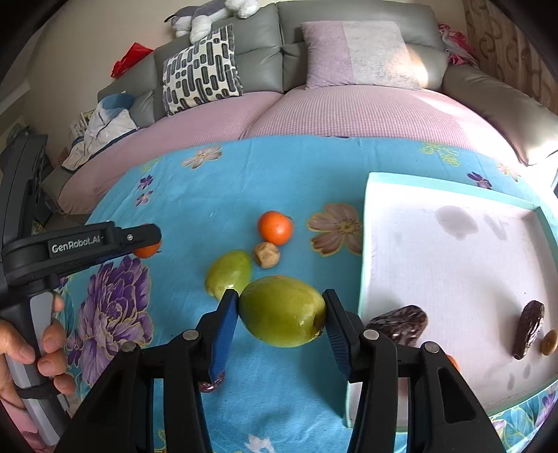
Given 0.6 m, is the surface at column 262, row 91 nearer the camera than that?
no
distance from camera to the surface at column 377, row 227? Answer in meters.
~0.197 m
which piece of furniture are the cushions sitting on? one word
Sofa
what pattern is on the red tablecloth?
The tablecloth is blue, not red, and it has a floral pattern.
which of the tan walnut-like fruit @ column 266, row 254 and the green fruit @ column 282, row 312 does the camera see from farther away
the tan walnut-like fruit
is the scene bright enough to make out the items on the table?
Yes, the table is well lit and the items on it are easy to make out.
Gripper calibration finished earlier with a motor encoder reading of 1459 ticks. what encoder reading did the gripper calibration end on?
1459 ticks
